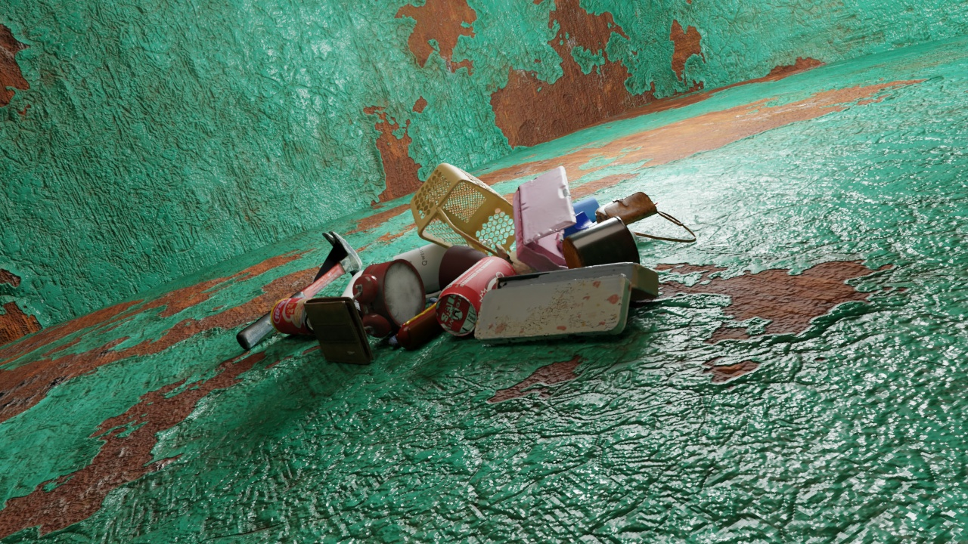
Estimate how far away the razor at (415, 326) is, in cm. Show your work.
Edge pixels: (436, 298), (390, 345)
Physical span across the view ≈ 10.0 cm
Span in the image = √((436 - 390)² + (345 - 298)²) = 66 px
Focal length ≈ 690 px
Depth = focal length × physical span / span in the image = 690 × 10.0 / 66 = 104.5 cm
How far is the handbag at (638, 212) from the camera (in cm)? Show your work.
Edge pixels: (598, 207), (695, 241)
Physical span across the view ≈ 16.2 cm
Span in the image = √((695 - 598)² + (241 - 207)²) = 103 px
Depth = focal length × physical span / span in the image = 690 × 16.2 / 103 = 108.5 cm
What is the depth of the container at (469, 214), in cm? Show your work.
Edge pixels: (411, 208), (512, 208)
Physical span across the view ≈ 17.4 cm
Span in the image = 512 - 411 = 101 px
Depth = focal length × physical span / span in the image = 690 × 17.4 / 101 = 118.9 cm
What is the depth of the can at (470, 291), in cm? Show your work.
Edge pixels: (497, 256), (444, 329)
Physical span across the view ≈ 12.9 cm
Span in the image = √((497 - 444)² + (329 - 256)²) = 90 px
Depth = focal length × physical span / span in the image = 690 × 12.9 / 90 = 98.9 cm
